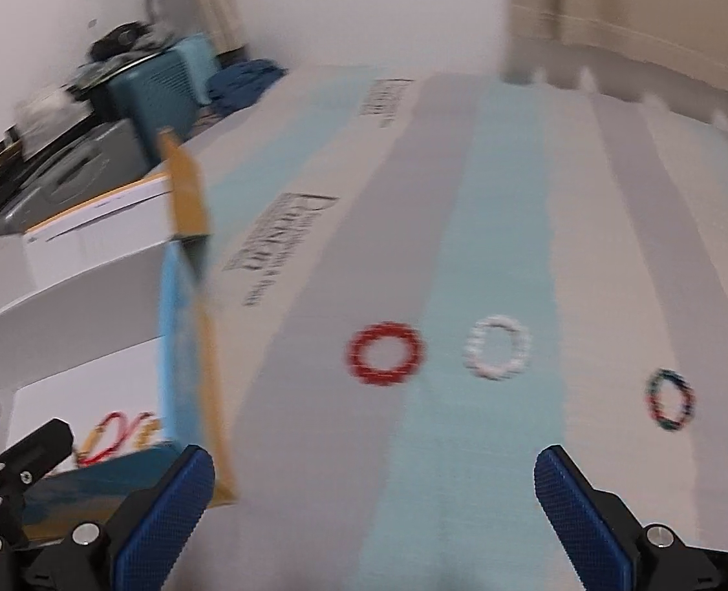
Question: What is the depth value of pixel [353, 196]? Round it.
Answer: 0.63 metres

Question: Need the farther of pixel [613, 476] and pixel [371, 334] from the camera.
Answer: Pixel [371, 334]

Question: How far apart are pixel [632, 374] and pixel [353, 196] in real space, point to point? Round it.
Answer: 0.48 metres

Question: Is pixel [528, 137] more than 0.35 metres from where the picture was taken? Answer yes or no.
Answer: Yes

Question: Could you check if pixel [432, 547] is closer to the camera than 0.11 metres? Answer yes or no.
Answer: No

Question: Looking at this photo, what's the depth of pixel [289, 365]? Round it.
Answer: 0.39 metres

